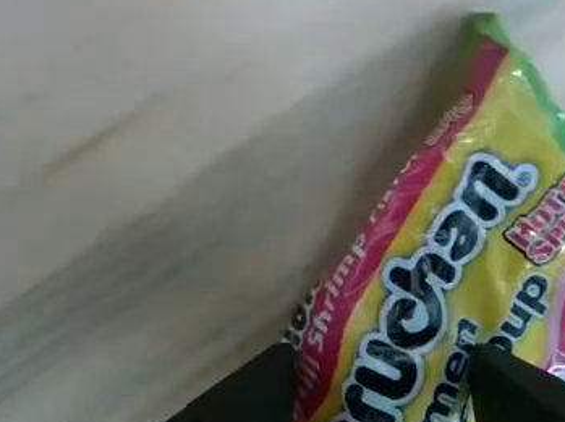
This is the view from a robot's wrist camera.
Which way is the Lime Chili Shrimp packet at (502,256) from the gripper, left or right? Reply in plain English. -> To bring the tool in line with the Lime Chili Shrimp packet at (502,256), nudge it right.
